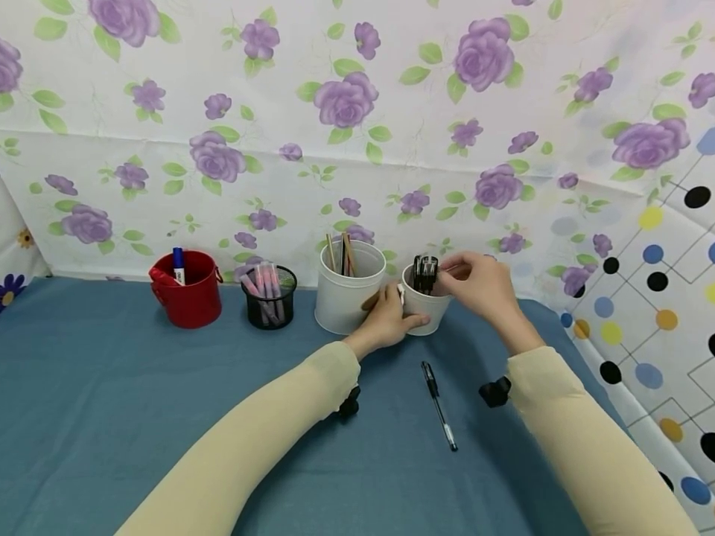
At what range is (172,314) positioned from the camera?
0.581 meters

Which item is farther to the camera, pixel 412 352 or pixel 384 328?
pixel 412 352

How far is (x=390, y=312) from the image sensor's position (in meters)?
0.573

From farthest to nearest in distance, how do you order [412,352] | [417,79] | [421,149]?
1. [412,352]
2. [421,149]
3. [417,79]

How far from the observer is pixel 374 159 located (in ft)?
1.881

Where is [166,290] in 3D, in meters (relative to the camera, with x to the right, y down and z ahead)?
(-0.291, 0.038, 0.537)

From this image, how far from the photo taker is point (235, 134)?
1.726 feet

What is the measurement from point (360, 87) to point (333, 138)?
0.084 m

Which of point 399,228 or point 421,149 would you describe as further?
point 399,228

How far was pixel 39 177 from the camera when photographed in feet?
1.690

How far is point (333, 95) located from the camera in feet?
1.672

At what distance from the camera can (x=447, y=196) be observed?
0.626 m

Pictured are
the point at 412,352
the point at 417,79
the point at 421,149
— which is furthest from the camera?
the point at 412,352

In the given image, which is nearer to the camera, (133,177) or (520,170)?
(133,177)

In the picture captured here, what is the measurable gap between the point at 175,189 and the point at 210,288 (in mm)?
184

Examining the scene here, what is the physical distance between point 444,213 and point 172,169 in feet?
1.476

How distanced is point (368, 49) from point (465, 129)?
0.616 ft

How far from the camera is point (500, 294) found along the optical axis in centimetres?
48.6

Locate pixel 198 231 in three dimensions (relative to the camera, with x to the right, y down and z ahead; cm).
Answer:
(-27.7, -7.1, 61.8)

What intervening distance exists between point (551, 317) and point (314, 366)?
0.556 m

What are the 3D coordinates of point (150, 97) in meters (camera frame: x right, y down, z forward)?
(-0.280, -0.257, 0.477)

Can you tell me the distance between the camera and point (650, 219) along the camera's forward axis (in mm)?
584

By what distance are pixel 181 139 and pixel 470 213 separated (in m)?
0.485
